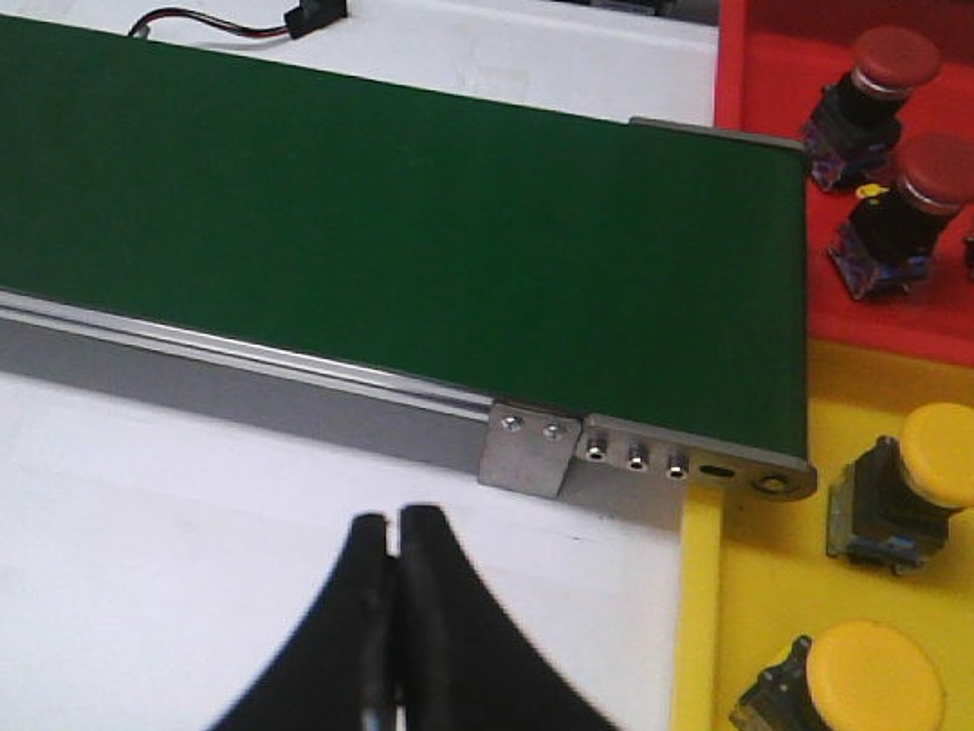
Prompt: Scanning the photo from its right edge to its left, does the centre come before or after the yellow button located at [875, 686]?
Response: after

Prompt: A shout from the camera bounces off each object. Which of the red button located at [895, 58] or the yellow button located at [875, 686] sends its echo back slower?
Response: the red button

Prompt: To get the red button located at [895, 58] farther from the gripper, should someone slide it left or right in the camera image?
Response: right

